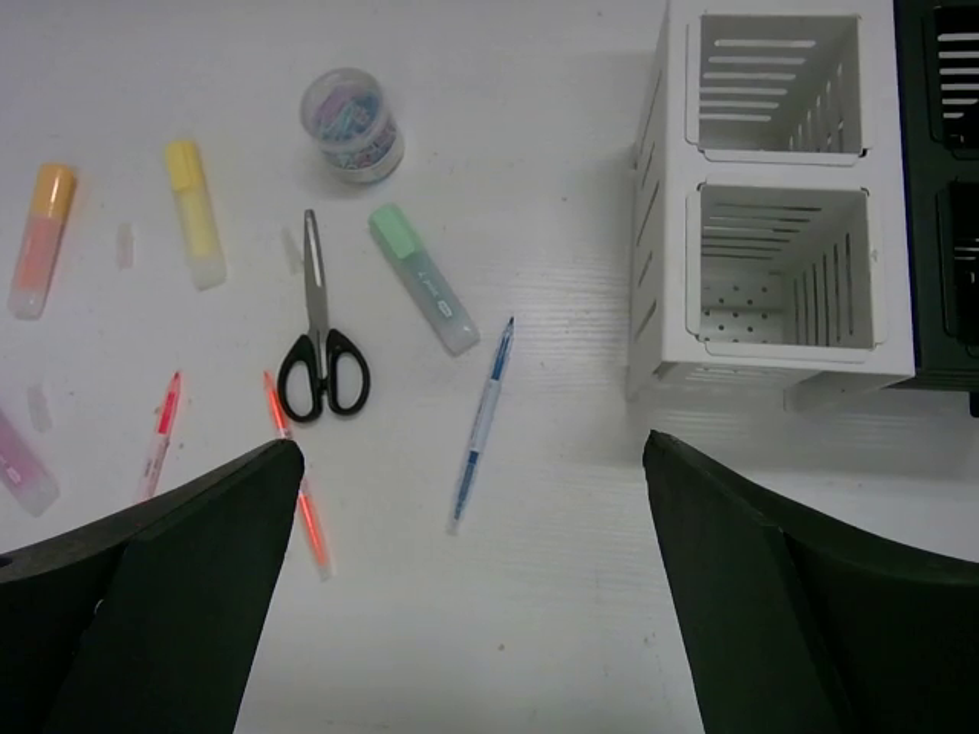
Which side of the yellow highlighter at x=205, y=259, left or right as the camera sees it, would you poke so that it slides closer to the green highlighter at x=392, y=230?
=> left
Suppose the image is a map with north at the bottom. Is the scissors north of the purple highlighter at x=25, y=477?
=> no
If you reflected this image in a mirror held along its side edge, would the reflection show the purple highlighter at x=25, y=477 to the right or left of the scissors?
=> right
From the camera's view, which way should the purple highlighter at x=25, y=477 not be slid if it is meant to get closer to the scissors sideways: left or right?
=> left
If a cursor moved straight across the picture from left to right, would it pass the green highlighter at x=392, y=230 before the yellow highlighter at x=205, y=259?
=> no
